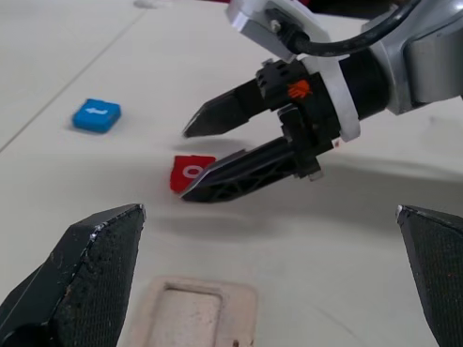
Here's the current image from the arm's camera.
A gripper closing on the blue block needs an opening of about 0.03 m.
